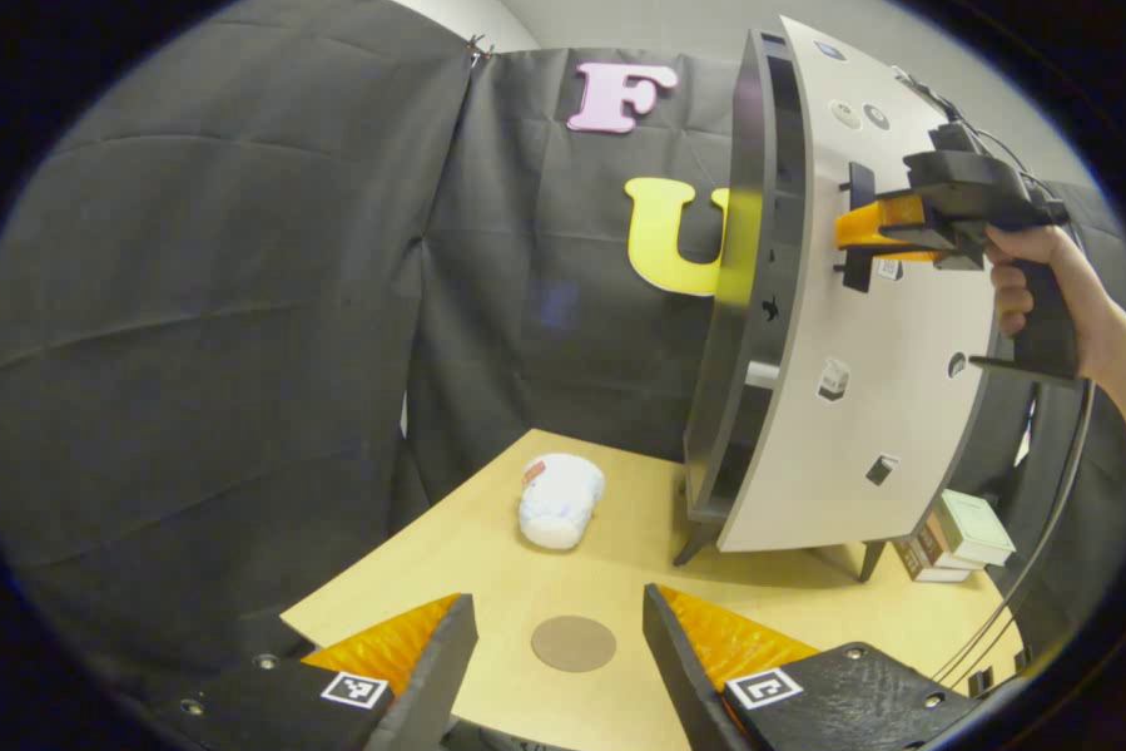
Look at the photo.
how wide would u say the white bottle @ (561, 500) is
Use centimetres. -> about 11.9 cm
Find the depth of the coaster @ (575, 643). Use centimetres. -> about 39.4 cm
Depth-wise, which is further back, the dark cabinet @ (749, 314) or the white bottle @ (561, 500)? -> the white bottle
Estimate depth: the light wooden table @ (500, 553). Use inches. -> about 21.9 in
